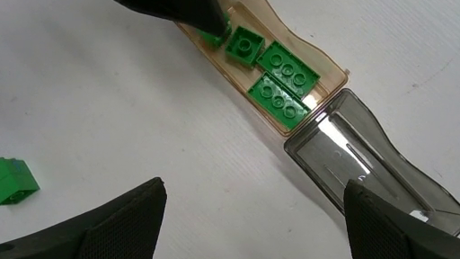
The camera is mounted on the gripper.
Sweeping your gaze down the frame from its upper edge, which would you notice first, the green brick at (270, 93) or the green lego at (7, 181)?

The green brick

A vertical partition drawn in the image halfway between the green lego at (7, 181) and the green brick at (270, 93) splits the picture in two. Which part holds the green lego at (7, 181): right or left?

Left

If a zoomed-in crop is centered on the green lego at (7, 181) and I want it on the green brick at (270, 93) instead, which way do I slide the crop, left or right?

Right

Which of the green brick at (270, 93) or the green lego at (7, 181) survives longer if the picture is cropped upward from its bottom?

The green brick

